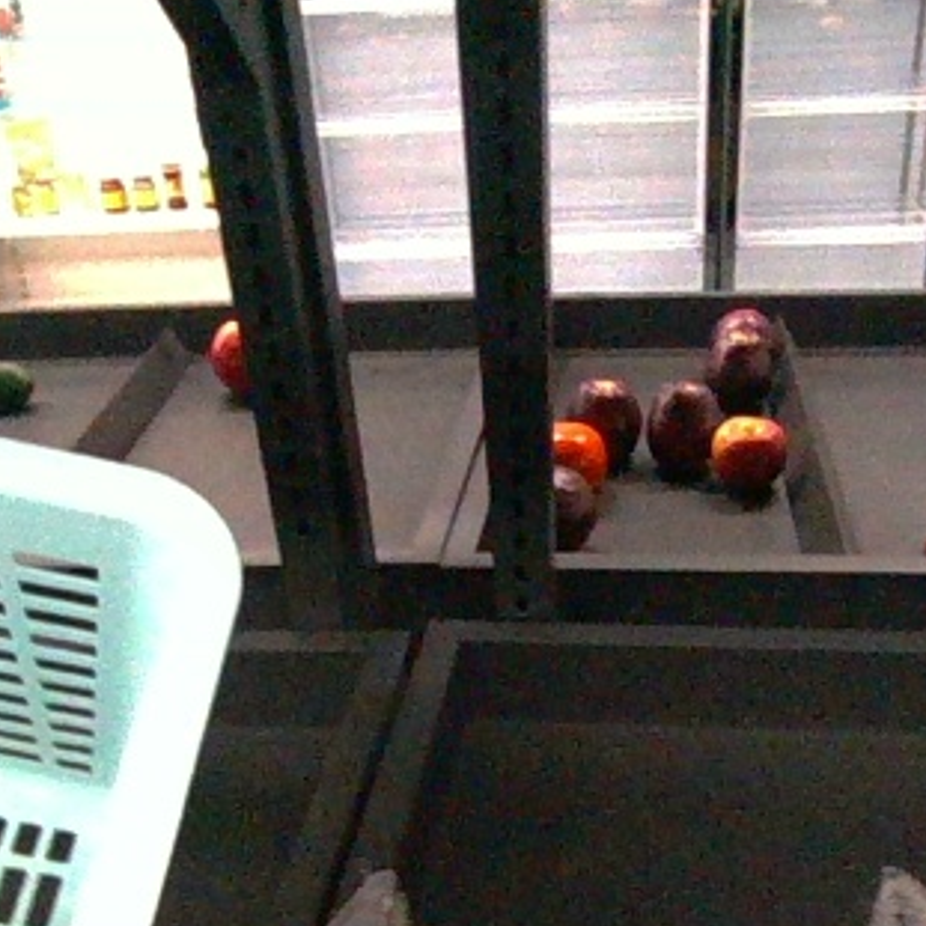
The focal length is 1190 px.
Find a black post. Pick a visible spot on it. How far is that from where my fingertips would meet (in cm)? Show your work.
Where the fingertips would meet: pixel (612, 906), depth ≈ 10.0 cm
Black post: pixel (507, 269), depth ≈ 75.6 cm
Forward = object depth - fingertip depth = 75.6 - 10.0 = 65.6 cm
Right of the fingertips ≈ -1.5 cm
Down from the fingertips ≈ -25.9 cm
Distance = sqrt(forward^2 + right^2 + down^2) = sqrt(65.6^2 + (-1.5)^2 + (-25.9)^2) = 70.5 cm
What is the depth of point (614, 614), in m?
0.886
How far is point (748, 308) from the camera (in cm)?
135.8
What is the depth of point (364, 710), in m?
0.813
